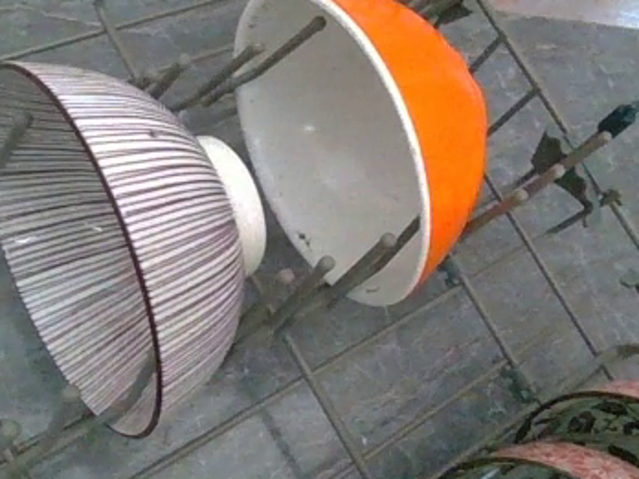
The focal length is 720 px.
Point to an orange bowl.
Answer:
[386, 122]

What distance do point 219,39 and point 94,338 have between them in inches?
7.26

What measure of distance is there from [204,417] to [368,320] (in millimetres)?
92

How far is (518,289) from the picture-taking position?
1.254 feet

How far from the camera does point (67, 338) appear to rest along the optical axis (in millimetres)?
259

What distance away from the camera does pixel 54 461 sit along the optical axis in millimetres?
273

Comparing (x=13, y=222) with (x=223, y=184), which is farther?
(x=13, y=222)

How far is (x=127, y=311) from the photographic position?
260mm

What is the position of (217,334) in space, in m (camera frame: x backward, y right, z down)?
(-0.194, -0.028, 0.026)

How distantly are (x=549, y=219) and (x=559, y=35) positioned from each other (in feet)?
0.457

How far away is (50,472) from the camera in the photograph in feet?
0.889

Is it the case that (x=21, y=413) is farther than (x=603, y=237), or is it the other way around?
(x=603, y=237)

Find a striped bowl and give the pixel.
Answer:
(120, 239)

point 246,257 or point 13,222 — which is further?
point 13,222

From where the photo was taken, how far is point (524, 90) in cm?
44.2

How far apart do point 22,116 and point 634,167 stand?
37.1cm

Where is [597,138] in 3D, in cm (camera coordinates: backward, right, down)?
(-29.0, 11.2, -4.0)

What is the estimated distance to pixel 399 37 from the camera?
217 mm

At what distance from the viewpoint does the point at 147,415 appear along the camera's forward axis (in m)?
0.207
